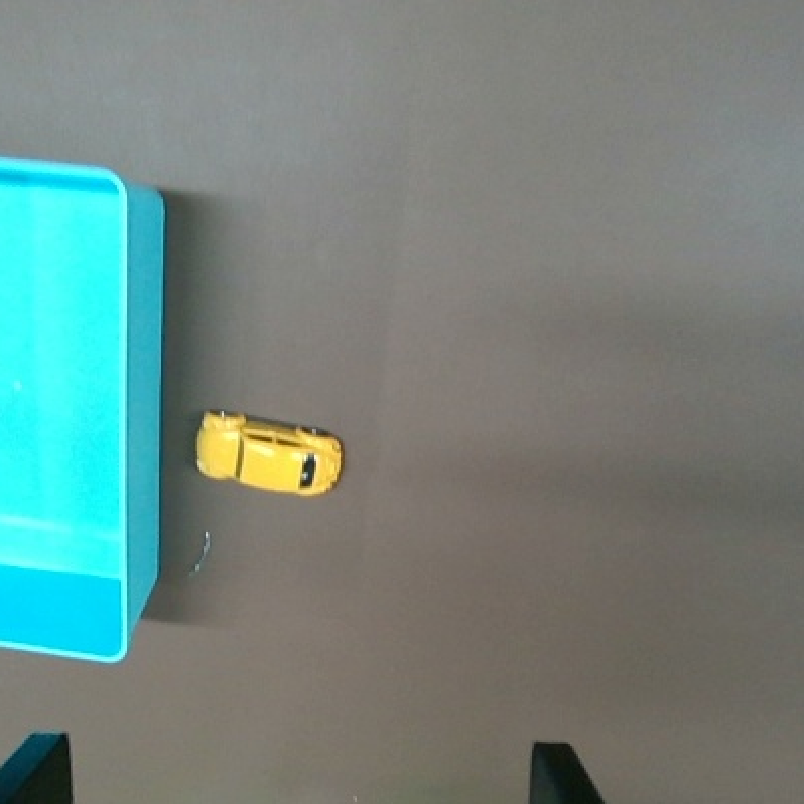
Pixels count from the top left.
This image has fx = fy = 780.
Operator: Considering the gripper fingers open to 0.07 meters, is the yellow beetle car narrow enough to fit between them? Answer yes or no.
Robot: yes
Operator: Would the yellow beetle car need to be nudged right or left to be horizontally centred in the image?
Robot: right
